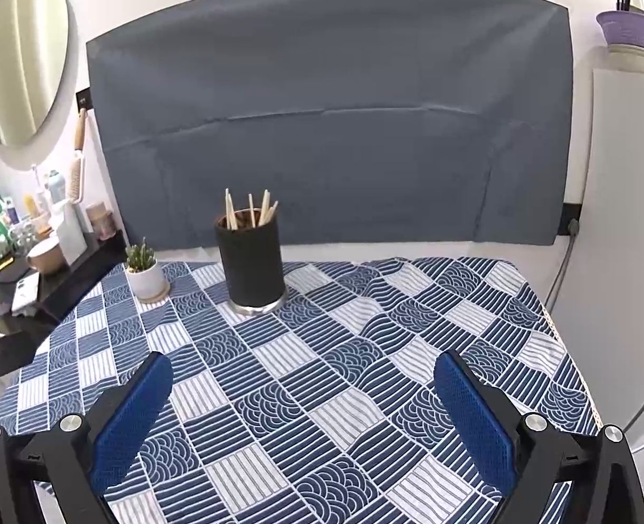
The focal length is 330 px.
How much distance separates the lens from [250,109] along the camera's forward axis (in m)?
0.621

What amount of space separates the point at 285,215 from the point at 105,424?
2.272ft

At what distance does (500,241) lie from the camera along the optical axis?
72.1 centimetres

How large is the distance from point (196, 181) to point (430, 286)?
566 mm

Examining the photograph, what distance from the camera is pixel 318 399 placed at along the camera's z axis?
407 mm

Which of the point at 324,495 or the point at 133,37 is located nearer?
the point at 324,495

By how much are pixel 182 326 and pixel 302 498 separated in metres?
0.378

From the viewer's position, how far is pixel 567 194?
640 millimetres

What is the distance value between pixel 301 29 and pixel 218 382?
25.64 inches

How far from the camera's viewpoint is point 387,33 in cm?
51.9

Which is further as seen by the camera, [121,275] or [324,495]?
[121,275]

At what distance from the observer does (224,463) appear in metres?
0.320

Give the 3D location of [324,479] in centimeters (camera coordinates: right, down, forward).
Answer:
(0.7, 24.1, 30.4)

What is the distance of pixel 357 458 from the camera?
1.068ft

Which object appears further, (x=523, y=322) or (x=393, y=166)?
(x=393, y=166)

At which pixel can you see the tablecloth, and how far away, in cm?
[353, 387], 42.0 cm

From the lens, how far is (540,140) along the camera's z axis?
0.585 meters

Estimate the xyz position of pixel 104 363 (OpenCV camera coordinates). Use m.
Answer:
(-0.372, 0.176, 0.452)
